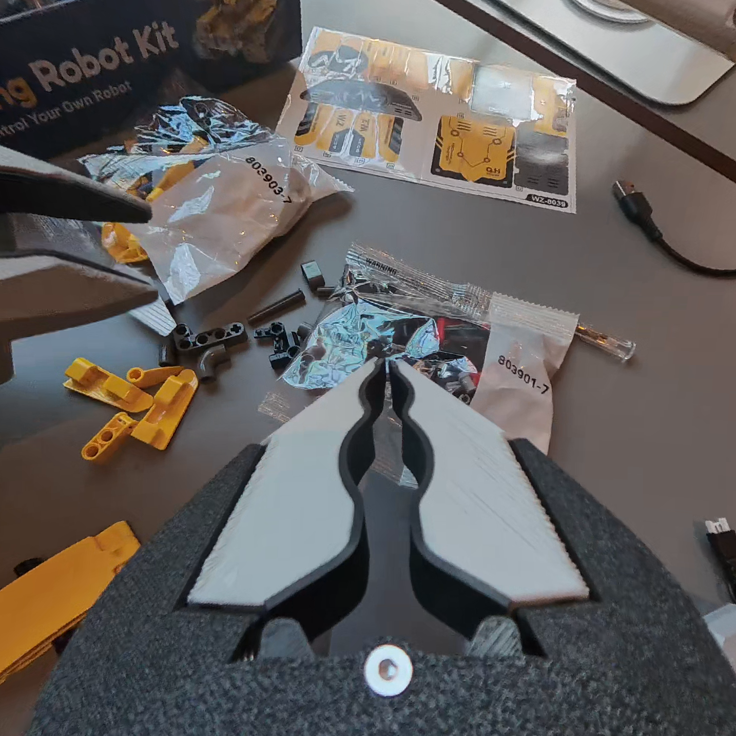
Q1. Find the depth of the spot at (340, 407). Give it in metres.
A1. Approximately 0.109m.

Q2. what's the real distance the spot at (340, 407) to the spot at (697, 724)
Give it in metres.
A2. Approximately 0.087m.

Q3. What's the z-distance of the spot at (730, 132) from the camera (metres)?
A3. Approximately 0.297m.

